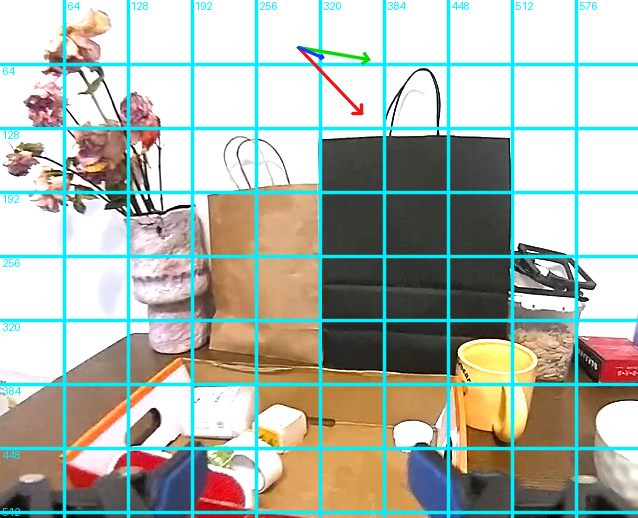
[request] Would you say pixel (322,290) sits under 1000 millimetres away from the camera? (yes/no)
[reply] Yes.
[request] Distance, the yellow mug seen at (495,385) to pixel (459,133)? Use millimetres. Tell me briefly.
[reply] Around 376 millimetres, point to point.
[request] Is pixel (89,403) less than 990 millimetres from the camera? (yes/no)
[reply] Yes.
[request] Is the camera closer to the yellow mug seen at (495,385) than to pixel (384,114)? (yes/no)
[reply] Yes.
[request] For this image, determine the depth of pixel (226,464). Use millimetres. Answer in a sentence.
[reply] It's roughly 372 millimetres from the lens.
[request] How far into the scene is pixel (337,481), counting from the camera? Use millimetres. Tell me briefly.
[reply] Depth: 384 millimetres.
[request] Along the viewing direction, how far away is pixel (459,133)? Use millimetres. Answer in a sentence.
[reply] Its depth is about 629 millimetres.
